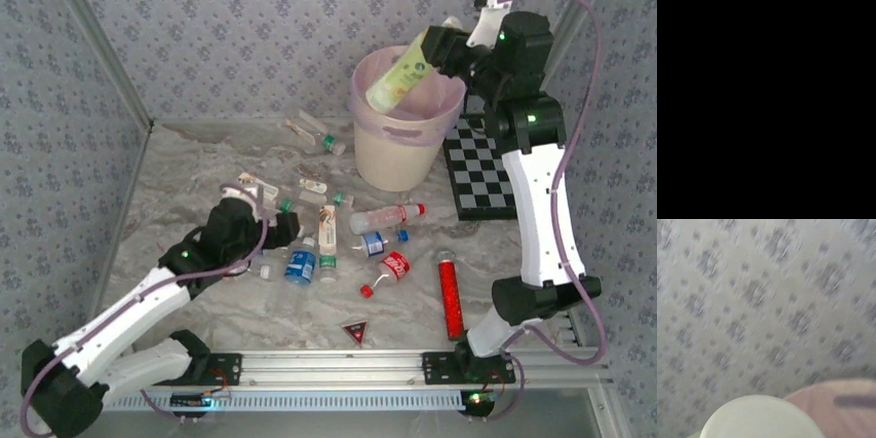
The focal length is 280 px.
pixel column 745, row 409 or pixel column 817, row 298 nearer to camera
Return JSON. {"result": "pixel column 745, row 409"}
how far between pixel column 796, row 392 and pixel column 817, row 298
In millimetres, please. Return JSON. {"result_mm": 145}
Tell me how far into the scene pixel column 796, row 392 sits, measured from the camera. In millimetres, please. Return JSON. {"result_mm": 414}
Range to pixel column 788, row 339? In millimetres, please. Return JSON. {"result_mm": 490}
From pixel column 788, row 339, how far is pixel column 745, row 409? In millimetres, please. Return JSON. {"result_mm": 426}
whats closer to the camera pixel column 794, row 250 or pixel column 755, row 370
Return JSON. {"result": "pixel column 794, row 250"}
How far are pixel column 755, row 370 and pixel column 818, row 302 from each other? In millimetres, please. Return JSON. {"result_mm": 191}
